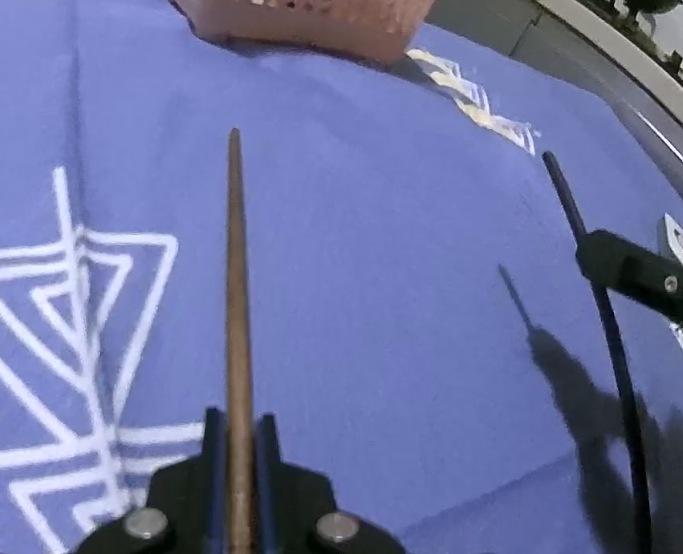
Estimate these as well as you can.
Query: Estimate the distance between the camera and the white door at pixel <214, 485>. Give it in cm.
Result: Not found
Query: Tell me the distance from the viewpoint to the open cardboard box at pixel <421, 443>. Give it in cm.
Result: Can't see any open cardboard box
